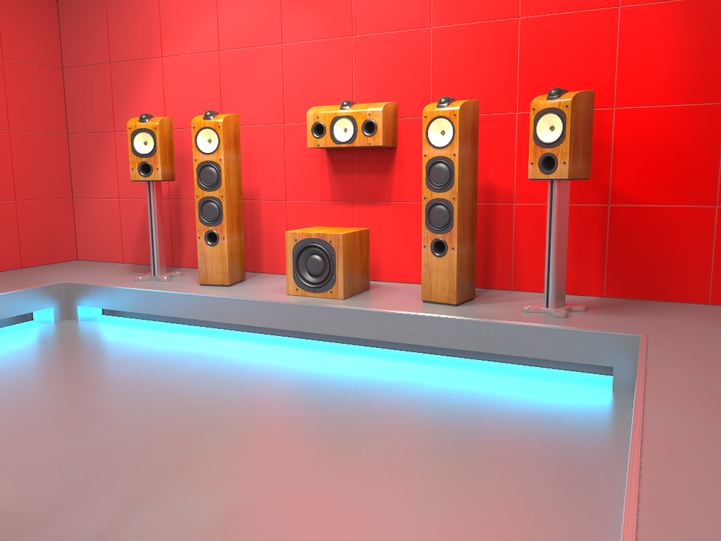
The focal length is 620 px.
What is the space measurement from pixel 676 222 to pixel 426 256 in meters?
1.29

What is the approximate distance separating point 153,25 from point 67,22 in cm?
85

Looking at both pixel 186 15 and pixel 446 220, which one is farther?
pixel 186 15

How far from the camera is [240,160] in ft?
12.8

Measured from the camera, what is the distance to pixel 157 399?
2.60 meters

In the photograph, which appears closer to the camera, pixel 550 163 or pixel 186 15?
pixel 550 163

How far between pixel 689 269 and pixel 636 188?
0.49 meters

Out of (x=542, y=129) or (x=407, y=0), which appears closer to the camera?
(x=542, y=129)

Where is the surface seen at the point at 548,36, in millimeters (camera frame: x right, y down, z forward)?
(1002, -1246, 3323)

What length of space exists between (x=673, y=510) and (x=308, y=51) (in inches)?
134

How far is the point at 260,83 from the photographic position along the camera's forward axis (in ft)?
13.5

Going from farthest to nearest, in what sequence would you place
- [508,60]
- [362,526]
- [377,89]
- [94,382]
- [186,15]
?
[186,15] → [377,89] → [508,60] → [94,382] → [362,526]

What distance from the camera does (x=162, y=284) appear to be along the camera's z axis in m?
3.91

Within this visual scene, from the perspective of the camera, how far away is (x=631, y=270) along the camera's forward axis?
3.31m

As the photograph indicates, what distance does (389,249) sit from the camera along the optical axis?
389cm

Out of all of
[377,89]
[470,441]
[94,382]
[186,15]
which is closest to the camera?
[470,441]

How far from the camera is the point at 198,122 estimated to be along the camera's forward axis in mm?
3686

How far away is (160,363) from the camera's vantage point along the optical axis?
122 inches

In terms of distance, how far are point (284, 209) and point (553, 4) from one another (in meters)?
2.02

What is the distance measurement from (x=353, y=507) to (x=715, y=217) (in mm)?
2432

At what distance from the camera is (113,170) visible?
4768 mm

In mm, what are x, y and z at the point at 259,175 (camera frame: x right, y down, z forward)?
(-682, -644, 4217)

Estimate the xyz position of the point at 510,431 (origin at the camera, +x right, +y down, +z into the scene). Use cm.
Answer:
(54, 58, 226)
